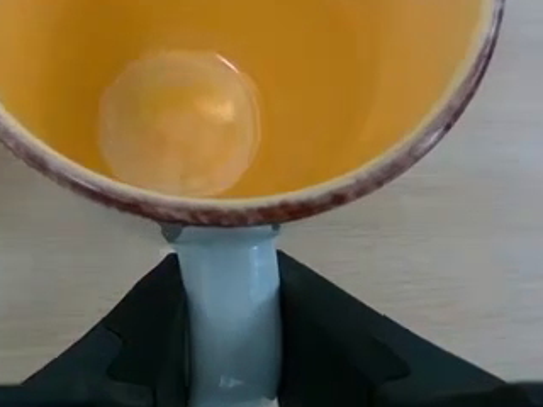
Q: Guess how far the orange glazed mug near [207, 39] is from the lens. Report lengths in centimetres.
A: 12.9
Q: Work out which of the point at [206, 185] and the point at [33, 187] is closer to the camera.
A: point at [206, 185]
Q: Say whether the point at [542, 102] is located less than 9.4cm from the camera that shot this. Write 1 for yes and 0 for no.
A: 0
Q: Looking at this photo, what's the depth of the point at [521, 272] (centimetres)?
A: 19.2
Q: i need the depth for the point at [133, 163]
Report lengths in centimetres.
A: 12.7
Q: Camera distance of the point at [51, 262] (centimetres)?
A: 15.6
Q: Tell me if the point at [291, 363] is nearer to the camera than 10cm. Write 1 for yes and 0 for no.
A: 1
